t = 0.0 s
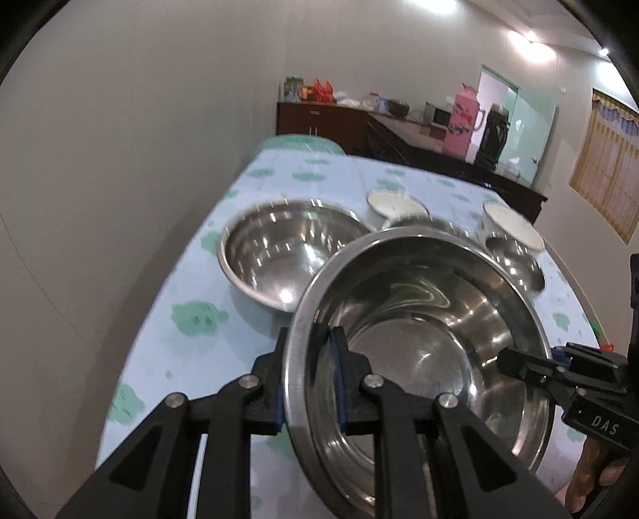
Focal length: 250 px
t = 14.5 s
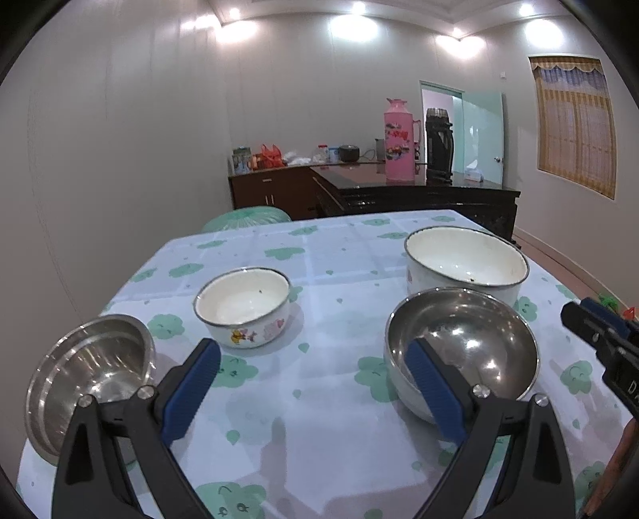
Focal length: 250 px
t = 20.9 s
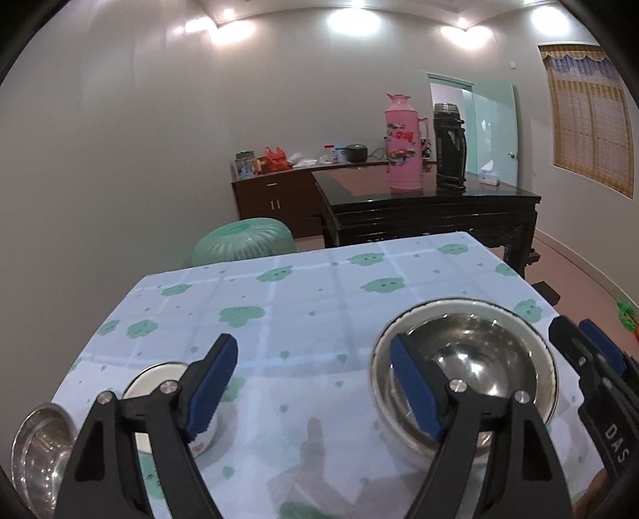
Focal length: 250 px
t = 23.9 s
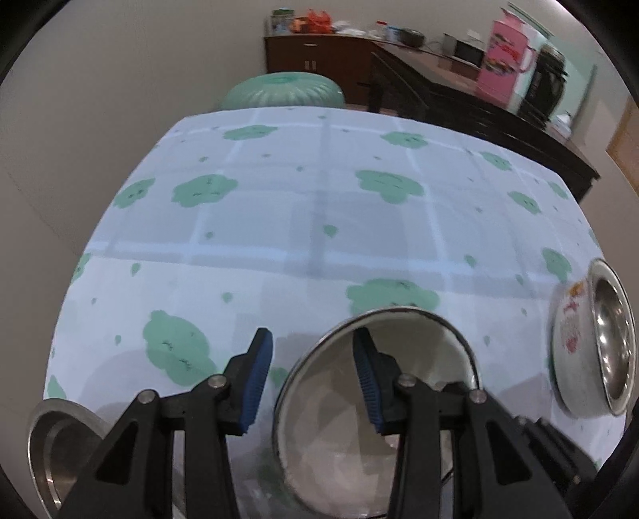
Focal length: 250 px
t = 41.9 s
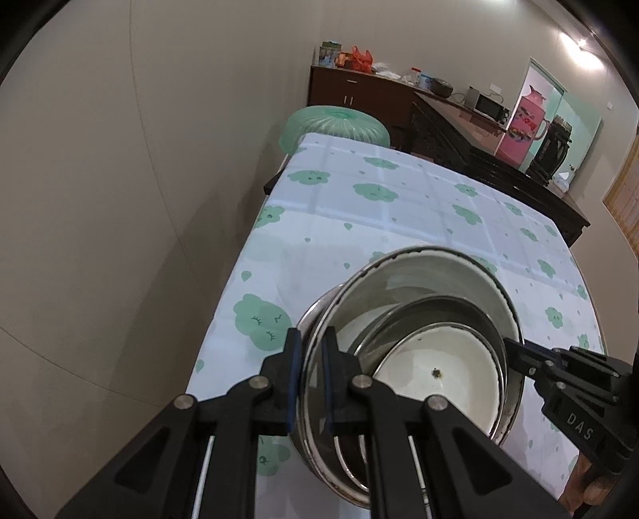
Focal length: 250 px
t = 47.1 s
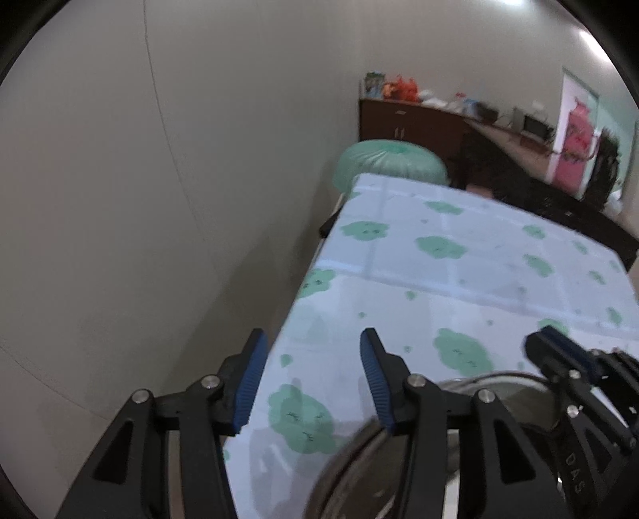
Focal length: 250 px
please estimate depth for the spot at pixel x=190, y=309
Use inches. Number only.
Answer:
17.5
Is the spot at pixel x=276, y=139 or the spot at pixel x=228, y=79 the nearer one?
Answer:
spot at pixel x=228, y=79
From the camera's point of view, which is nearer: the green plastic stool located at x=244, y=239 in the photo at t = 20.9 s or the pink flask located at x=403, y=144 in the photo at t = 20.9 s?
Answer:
pink flask
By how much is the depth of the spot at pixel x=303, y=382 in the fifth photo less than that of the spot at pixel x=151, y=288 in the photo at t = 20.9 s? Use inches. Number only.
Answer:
13.8
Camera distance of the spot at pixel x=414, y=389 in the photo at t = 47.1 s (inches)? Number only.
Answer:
2.8
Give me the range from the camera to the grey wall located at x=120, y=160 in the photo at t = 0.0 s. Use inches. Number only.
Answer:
14.5
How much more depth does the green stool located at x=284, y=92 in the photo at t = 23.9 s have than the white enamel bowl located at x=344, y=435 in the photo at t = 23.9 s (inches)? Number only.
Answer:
24.1
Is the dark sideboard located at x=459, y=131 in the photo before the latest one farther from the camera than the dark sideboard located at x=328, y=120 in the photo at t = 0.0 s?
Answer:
No.
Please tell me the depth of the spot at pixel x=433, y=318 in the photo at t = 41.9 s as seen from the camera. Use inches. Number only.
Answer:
5.3
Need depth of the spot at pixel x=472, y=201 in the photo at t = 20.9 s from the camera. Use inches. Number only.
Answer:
27.2
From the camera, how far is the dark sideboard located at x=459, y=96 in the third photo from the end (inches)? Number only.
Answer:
16.0
